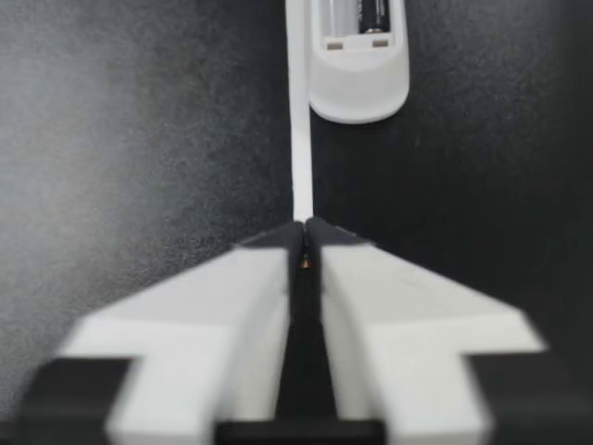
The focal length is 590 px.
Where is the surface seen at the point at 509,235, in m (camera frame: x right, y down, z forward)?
(0.100, 0.002, 0.274)

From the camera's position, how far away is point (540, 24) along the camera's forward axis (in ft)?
0.922

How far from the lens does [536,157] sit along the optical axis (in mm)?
276

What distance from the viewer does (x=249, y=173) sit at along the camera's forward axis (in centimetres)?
28.0

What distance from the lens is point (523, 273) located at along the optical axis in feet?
0.894

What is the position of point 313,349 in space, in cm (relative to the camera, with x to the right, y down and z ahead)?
(0.9, 5.5, 27.4)

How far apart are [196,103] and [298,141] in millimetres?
52

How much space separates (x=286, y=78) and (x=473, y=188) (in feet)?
0.336

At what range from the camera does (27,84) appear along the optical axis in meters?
0.287

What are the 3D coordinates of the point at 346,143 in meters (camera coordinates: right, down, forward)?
(0.025, -0.042, 0.279)

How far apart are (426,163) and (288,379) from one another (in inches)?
4.72

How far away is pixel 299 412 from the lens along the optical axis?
0.273 m

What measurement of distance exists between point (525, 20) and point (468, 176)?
0.080 meters

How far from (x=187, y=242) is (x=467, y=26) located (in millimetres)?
168

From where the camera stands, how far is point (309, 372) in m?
0.274

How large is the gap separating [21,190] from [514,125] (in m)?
0.236

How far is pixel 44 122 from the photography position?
0.285m

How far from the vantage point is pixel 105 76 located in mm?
286
